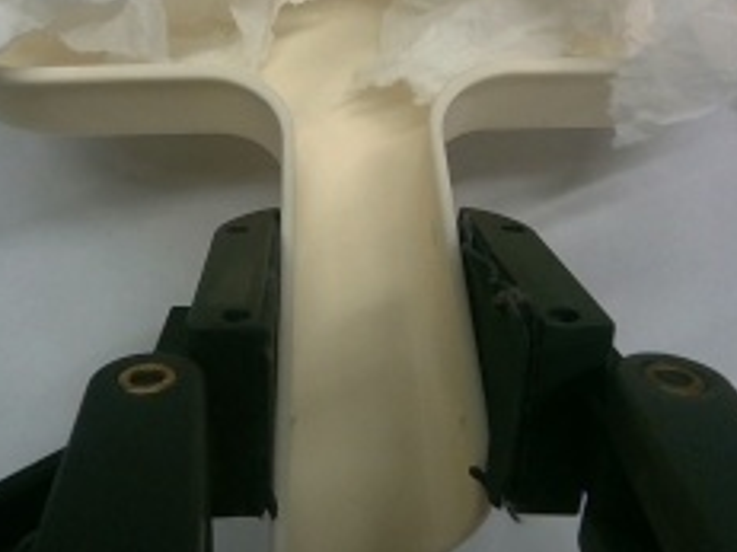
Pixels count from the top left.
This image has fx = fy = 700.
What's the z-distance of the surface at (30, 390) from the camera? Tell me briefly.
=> 14.3 centimetres.
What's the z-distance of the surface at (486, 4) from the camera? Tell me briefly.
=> 13.5 centimetres.
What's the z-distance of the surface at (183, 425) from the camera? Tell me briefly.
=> 6.3 centimetres.
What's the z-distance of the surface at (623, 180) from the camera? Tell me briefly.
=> 16.7 centimetres.
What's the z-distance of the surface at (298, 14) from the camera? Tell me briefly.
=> 14.0 centimetres.
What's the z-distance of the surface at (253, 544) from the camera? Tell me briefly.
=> 11.0 centimetres.
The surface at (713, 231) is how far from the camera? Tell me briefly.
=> Around 15.9 centimetres.
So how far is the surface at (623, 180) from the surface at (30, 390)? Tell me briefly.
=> Around 14.2 centimetres.
